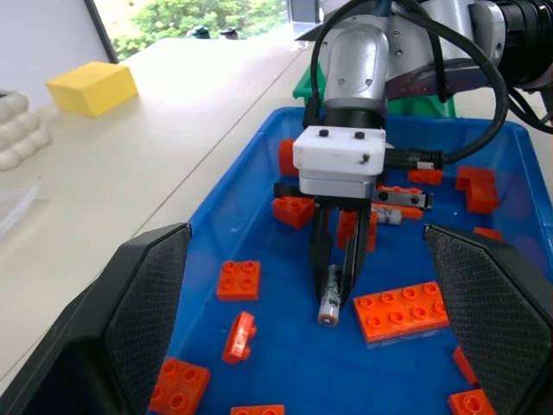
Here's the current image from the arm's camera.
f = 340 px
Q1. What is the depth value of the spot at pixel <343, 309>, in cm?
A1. 23.3 centimetres or so.

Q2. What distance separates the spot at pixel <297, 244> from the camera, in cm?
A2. Somewhere near 28.4 centimetres.

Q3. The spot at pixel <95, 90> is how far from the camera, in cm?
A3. It's roughly 54.1 centimetres from the lens.

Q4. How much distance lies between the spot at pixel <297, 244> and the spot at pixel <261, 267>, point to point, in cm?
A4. I'd say 3.8 centimetres.

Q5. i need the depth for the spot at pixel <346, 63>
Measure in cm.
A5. That's 21.5 centimetres.

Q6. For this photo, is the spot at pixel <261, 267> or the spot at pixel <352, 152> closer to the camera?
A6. The spot at pixel <352, 152>, by the look of it.

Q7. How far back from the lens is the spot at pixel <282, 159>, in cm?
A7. The camera is 35.1 centimetres from the spot at pixel <282, 159>.

